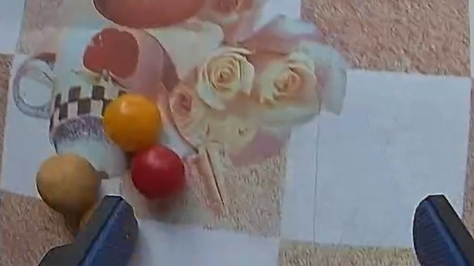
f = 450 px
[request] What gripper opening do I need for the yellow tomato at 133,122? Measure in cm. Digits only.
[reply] 2.3
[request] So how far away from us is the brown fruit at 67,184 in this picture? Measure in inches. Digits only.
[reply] 6.0
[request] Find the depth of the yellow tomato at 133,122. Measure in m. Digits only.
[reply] 0.157
